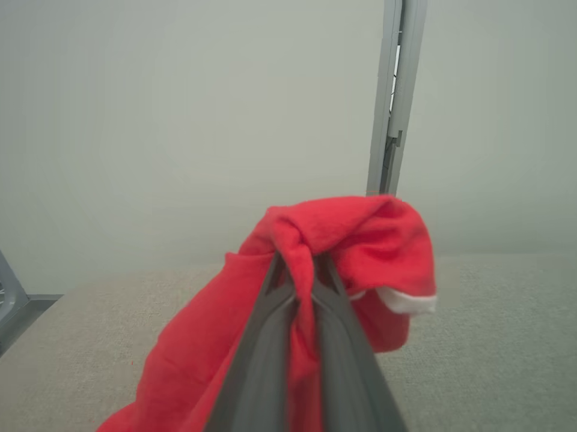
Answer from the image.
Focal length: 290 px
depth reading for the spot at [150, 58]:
22 inches.
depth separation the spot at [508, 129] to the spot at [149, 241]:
6 inches.
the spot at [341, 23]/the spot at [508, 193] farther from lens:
The spot at [508, 193].
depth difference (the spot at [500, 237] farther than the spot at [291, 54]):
6 inches.
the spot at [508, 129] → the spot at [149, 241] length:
34 inches.
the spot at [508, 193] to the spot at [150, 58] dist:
32 inches.
